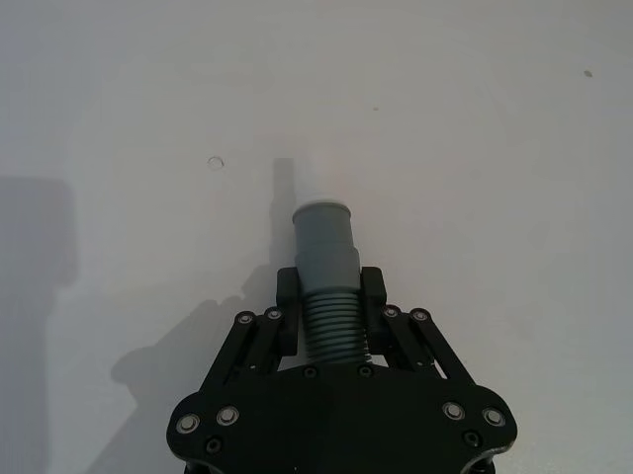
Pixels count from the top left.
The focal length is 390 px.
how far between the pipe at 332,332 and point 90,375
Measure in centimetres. 9.4 centimeters.
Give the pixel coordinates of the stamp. The camera can't see the stamp from here.
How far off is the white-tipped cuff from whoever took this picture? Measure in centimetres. 16.7 centimeters.
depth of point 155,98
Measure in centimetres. 20.5 centimeters.
